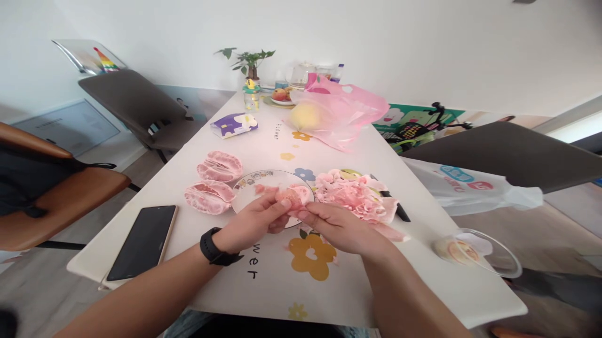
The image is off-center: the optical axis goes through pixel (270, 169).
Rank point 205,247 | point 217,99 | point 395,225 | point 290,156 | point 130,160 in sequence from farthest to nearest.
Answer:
1. point 130,160
2. point 217,99
3. point 290,156
4. point 395,225
5. point 205,247

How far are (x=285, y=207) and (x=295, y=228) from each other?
0.503 ft

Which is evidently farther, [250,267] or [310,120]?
[310,120]

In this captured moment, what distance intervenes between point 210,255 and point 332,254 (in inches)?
9.34

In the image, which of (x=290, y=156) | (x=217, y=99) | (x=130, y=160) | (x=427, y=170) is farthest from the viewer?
(x=130, y=160)

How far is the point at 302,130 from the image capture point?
1.927ft

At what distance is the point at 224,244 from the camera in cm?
20.6

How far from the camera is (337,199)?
33.7 centimetres

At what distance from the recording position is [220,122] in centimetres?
56.1

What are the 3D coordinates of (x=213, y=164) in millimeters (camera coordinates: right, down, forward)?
(-158, -19, 404)

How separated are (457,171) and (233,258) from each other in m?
0.92

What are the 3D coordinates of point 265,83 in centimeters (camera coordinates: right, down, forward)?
(-3.9, -82.9, 105.7)

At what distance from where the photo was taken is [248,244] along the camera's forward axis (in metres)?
0.21

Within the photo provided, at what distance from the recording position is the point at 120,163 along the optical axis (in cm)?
130.0

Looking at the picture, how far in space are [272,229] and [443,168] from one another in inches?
33.90

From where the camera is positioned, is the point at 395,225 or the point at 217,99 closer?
the point at 395,225

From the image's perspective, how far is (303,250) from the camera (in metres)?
0.30

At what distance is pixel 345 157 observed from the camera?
53.0 centimetres

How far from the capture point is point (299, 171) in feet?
1.55

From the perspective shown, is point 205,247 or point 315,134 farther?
point 315,134

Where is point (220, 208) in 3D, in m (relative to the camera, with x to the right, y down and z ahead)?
(-0.106, 0.108, 0.306)

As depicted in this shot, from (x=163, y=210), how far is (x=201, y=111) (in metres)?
1.37

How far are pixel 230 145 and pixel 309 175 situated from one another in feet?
1.06
